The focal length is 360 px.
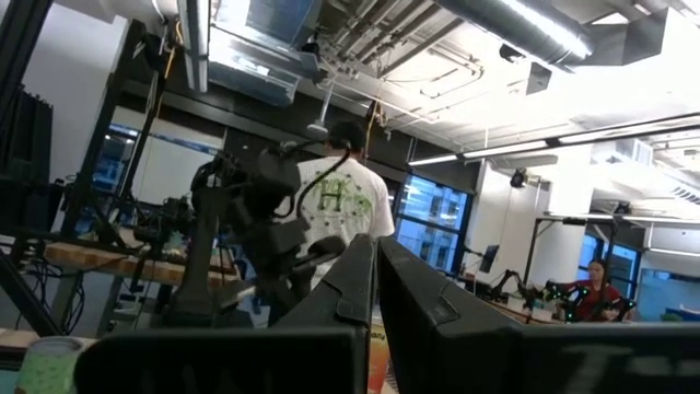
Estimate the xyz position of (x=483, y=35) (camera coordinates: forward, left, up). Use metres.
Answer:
(2.864, -1.098, 1.289)

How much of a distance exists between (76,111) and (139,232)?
9.050 ft

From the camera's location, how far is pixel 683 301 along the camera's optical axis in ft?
14.40

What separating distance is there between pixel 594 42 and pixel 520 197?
9.568ft

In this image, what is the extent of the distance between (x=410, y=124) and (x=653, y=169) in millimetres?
2692

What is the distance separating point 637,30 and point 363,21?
6.132 feet

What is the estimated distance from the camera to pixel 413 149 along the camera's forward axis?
5.02 m

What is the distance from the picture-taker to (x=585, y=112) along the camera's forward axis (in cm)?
334.7

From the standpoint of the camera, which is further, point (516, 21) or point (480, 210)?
point (480, 210)

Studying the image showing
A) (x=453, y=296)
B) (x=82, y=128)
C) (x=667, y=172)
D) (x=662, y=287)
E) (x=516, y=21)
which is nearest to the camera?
(x=453, y=296)

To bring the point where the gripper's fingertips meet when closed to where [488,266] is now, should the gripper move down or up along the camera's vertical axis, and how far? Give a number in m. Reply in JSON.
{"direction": "down", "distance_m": 0.907}

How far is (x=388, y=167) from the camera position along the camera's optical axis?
16.071ft

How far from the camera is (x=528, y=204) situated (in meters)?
4.95

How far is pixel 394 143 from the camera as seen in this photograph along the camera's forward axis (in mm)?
4942

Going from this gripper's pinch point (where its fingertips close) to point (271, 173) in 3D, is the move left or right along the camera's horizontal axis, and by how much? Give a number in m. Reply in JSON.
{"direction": "left", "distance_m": 0.103}

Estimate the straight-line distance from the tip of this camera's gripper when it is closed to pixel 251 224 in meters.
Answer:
0.38

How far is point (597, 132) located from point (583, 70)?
0.79m

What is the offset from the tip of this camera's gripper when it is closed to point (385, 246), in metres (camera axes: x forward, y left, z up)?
(-0.013, 0.000, 0.005)

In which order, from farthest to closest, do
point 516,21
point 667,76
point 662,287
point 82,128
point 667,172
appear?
point 662,287 → point 667,172 → point 82,128 → point 667,76 → point 516,21

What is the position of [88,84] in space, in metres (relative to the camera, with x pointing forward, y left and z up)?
(3.490, 2.567, 1.091)

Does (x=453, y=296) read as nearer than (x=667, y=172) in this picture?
Yes

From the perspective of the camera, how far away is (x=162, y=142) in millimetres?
3938

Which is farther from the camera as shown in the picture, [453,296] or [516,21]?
[516,21]

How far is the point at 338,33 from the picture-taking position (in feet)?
10.29

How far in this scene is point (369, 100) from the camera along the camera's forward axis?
433.6cm

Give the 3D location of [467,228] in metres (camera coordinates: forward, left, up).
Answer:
(5.014, -1.680, -0.461)

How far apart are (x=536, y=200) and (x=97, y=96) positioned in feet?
17.75
